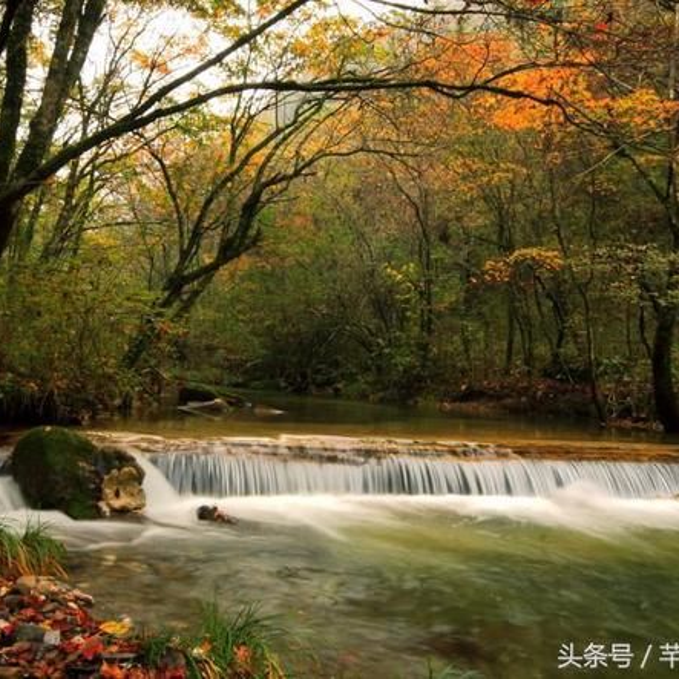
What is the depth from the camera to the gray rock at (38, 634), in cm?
387.5
